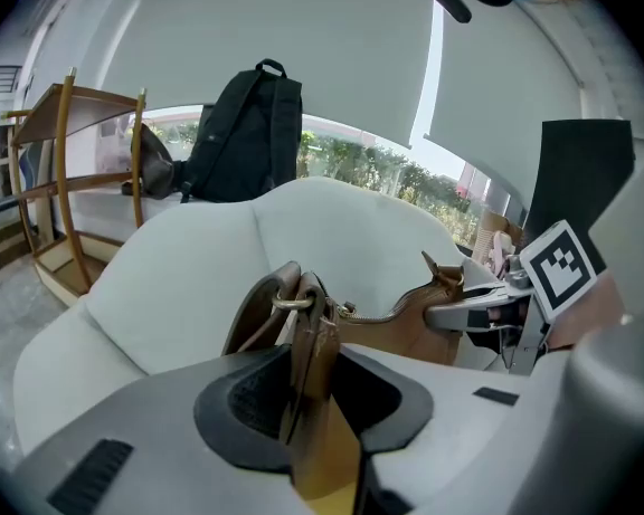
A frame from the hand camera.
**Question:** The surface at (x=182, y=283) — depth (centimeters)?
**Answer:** 14.9 cm from the camera.

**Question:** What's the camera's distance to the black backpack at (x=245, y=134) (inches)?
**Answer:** Depth: 15.7 in.

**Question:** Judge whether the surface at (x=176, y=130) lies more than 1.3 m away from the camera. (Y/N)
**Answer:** N.

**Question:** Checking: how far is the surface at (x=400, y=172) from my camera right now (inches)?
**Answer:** That's 56.0 in.

